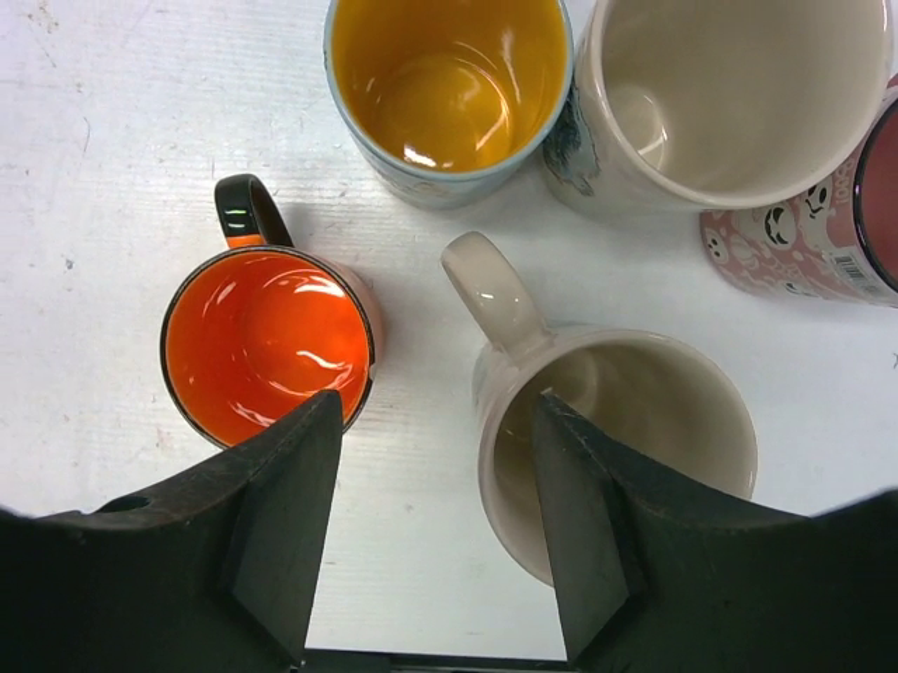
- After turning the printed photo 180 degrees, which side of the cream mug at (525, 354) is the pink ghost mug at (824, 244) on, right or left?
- Left.
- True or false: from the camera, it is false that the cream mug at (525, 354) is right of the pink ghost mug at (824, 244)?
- True.
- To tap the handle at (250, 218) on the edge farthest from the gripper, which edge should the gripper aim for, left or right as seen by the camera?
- Left.
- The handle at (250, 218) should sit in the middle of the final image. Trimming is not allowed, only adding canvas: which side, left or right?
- Left.
